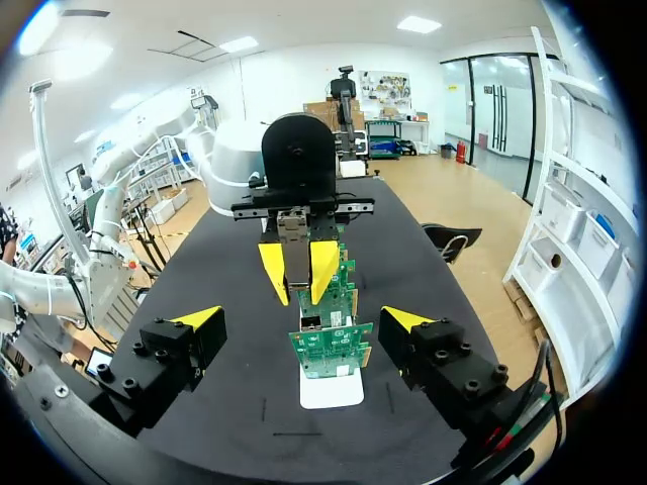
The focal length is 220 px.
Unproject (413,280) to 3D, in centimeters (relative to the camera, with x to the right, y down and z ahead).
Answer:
(19.2, 8.3, 35.8)

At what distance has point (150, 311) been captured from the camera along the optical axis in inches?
13.68

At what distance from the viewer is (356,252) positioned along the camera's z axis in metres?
0.450

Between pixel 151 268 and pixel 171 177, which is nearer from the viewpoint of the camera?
pixel 151 268

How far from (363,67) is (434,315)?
13.914ft

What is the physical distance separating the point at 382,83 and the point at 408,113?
0.810m

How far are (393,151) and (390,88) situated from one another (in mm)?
1307

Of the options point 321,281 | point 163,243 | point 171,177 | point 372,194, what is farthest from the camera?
point 171,177

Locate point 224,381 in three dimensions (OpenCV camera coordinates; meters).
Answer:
(-0.122, 0.209, 0.235)

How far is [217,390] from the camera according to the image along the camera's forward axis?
0.729ft

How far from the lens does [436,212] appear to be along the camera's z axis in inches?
74.82

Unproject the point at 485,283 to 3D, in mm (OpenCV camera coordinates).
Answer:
(1224, 332, 1089)

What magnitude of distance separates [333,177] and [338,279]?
0.105 m

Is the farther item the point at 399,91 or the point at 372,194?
the point at 399,91

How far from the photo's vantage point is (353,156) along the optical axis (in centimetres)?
223.1

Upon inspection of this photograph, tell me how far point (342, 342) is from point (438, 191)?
8.939 feet

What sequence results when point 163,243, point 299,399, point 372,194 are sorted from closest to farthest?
point 299,399
point 372,194
point 163,243

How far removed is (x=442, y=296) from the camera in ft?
1.025

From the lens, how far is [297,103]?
10.793 feet

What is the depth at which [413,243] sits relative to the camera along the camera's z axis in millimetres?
447

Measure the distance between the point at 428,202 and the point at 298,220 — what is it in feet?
7.870

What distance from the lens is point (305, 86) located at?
3124mm

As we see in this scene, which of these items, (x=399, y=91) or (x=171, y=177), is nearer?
(x=399, y=91)
